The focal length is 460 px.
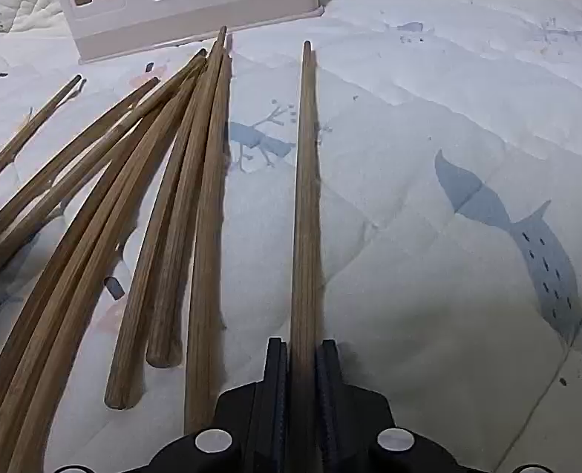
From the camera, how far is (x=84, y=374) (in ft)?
0.436

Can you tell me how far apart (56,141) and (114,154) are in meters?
0.062

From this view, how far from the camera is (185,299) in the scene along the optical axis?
5.91 inches

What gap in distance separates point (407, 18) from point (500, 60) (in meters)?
0.083

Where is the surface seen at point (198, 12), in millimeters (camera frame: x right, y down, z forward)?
(-65, -157, 289)

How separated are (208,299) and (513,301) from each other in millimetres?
97

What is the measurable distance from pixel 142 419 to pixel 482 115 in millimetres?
188

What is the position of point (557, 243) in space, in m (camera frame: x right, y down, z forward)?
(0.093, 0.002, 0.140)

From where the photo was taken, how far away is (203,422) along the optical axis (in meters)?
0.116

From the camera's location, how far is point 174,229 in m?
0.166

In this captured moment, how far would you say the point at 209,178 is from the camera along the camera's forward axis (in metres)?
0.184

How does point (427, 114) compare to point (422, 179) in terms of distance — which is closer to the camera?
point (422, 179)

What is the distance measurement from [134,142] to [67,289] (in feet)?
0.298

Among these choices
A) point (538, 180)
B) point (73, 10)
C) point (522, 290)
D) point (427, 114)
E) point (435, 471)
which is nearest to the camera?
point (435, 471)

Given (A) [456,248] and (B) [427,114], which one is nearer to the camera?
(A) [456,248]

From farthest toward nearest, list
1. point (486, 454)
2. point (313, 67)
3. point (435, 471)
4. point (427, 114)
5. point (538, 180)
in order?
point (313, 67), point (427, 114), point (538, 180), point (486, 454), point (435, 471)

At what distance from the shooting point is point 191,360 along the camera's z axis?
5.09 inches

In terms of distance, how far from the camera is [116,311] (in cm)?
14.9

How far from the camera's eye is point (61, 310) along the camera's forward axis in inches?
5.79

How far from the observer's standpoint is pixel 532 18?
0.272 metres

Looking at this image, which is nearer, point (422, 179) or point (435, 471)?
point (435, 471)

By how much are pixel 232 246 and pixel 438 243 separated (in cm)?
7.2

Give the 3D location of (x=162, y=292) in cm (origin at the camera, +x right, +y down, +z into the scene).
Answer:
(-4.3, 1.8, 14.7)
